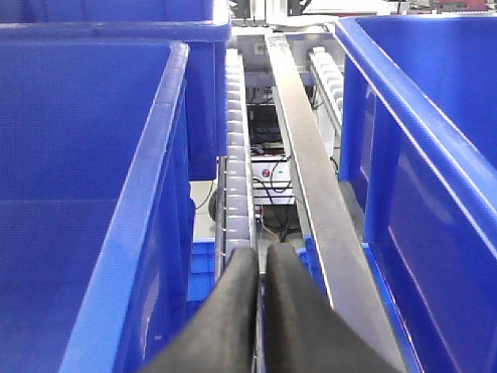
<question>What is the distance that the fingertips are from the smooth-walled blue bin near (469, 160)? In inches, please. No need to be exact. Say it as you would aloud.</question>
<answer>six inches</answer>
